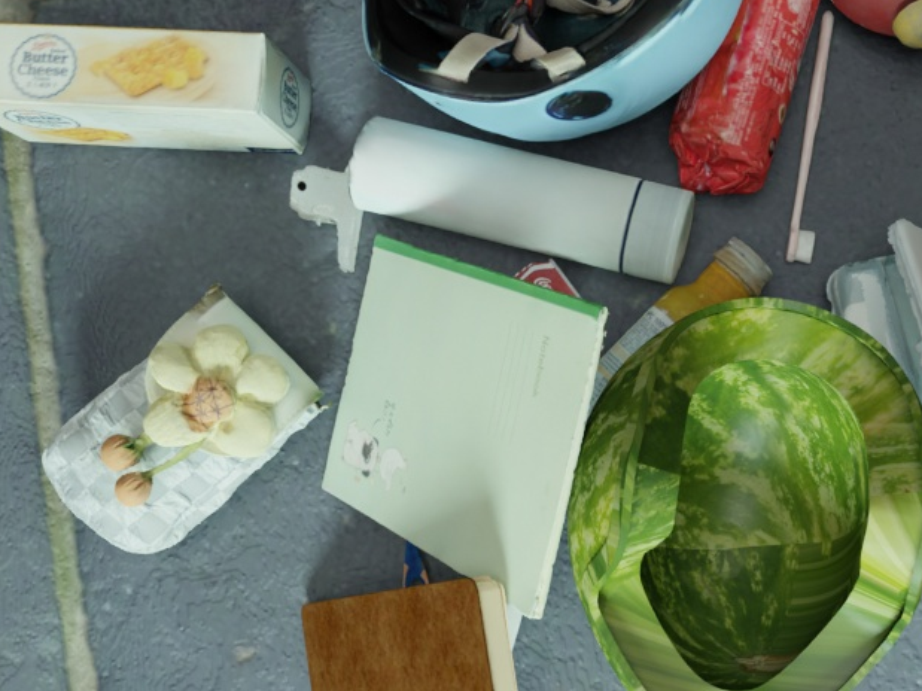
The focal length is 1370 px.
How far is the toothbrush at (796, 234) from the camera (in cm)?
95.4
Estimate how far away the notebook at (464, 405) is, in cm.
84.6
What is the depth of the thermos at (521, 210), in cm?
93.2
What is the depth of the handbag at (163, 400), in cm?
89.6
